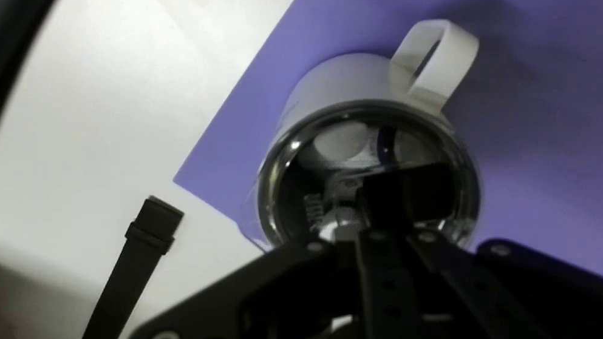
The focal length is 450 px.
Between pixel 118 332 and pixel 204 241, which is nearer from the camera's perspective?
pixel 204 241

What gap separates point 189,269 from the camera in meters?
0.315

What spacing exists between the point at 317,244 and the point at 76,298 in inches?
11.26

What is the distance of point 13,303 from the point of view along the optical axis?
341 mm

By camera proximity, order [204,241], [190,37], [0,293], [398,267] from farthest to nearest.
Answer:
[0,293], [204,241], [190,37], [398,267]

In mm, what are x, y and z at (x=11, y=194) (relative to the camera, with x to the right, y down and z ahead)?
(-196, 17, 300)

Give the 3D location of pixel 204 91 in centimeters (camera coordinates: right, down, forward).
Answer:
(-5.7, -4.6, 26.0)

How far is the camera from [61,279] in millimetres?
327

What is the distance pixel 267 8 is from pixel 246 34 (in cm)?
1.8

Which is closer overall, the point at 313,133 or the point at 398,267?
the point at 398,267

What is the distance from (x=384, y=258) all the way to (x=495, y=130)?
0.172 meters

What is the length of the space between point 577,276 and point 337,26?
0.172 metres

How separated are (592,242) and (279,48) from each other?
22.7cm

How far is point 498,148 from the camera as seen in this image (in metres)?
0.260

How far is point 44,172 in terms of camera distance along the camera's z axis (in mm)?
291

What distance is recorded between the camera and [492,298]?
0.308 feet

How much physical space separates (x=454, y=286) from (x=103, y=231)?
0.270 meters

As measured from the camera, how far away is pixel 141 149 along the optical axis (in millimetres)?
279

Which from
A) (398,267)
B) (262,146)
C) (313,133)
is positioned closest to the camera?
(398,267)

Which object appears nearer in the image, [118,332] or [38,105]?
[38,105]

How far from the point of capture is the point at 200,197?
0.289m

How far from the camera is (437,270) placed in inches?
4.25

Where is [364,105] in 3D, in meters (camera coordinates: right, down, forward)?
(0.022, -0.022, 0.156)
